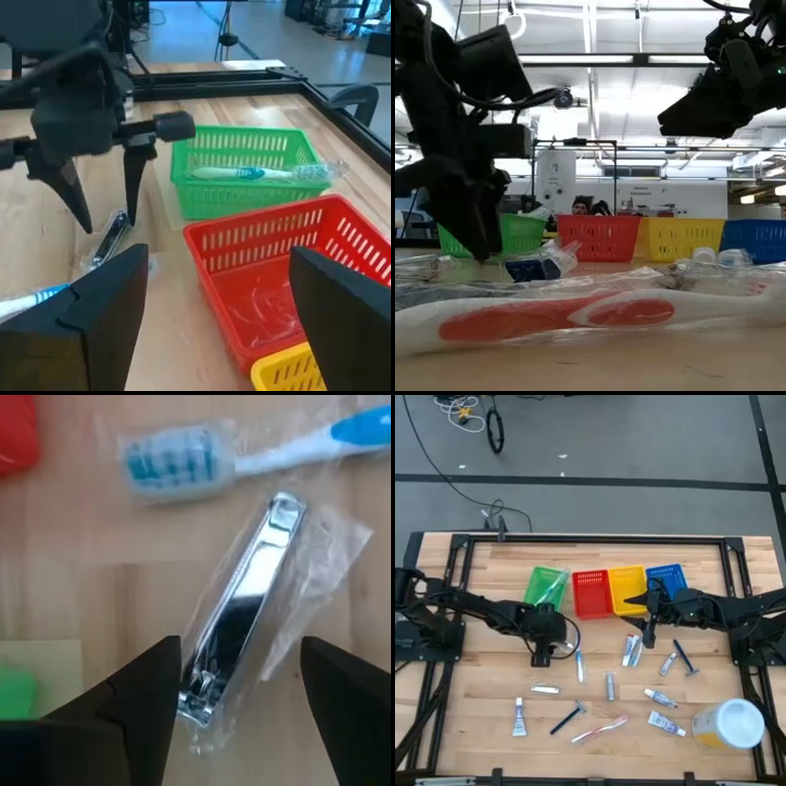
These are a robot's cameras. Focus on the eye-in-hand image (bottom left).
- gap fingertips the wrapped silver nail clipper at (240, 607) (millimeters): 15
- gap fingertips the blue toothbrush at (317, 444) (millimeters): 72
